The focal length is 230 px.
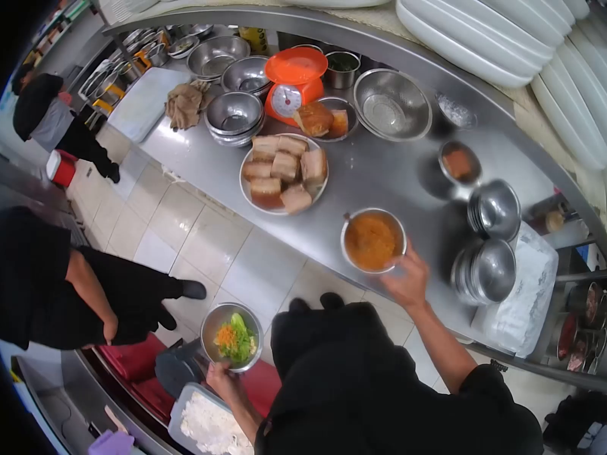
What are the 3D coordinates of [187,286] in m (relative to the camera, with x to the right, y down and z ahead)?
(-0.750, 0.368, 1.328)

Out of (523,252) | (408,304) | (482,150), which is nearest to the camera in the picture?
(408,304)

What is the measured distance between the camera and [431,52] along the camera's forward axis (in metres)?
0.21

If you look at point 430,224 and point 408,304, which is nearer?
point 408,304

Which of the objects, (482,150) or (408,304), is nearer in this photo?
(408,304)

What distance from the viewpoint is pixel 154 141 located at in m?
0.69

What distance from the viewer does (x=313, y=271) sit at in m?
1.25

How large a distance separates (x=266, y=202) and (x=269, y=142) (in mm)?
142

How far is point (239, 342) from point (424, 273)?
409 millimetres

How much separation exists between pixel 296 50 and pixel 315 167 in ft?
1.23

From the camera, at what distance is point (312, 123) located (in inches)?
20.99

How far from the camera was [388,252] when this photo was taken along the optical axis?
44.6 centimetres

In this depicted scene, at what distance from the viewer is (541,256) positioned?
0.45 meters

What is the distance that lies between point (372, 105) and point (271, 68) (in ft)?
1.00

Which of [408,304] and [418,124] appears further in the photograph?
[418,124]

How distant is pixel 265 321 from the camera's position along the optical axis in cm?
130.8

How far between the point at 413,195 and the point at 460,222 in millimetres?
186

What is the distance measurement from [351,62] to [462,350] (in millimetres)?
855

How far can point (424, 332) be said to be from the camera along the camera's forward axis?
34.2 cm

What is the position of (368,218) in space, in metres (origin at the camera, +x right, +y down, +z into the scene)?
(0.137, -0.019, 0.481)

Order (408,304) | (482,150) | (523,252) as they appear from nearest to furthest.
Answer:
1. (408,304)
2. (523,252)
3. (482,150)

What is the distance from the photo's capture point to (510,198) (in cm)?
42.9

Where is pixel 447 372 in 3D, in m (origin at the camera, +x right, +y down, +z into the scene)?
(0.246, 0.262, 0.294)
